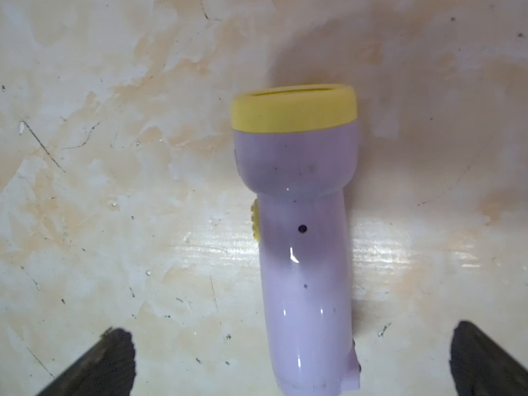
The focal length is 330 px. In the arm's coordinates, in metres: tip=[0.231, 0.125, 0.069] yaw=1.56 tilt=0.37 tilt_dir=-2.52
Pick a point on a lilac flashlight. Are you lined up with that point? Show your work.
Lilac flashlight: at (302, 243)
Going straight down, the gripper lands at: (310, 293)
Error right in the image ≈ -0.002 m
Error up in the image ≈ 0.019 m
Image right, in the arm's axes = (cos(yaw), sin(yaw)) = (cos(1.56), sin(1.56)) = (0.011, 1.000)
Image up, in the arm's axes = (-sin(yaw), cos(yaw)) = (-1.000, 0.011)
Move = error right · image right + error up · image up = -0.002 · (0.011, 1.000) + 0.019 · (-1.000, 0.011) = (-0.019, -0.002) m
New position = tip + move = (0.231, 0.125) + (-0.019, -0.002) = (0.212, 0.123) m
Length of the move = √((-0.019)² + (-0.002)²) = 0.019 m
Lined up (within 0.02 m)? 0.019 < 0.02, so yes
